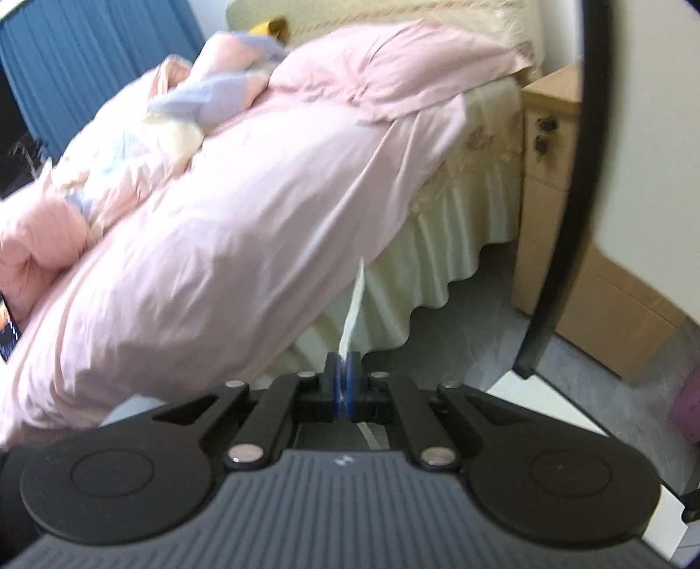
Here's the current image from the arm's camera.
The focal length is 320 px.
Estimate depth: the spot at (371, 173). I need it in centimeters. 45.7 cm
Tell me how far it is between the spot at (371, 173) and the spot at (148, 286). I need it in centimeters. 34.6 cm
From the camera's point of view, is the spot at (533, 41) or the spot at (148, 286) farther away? the spot at (533, 41)
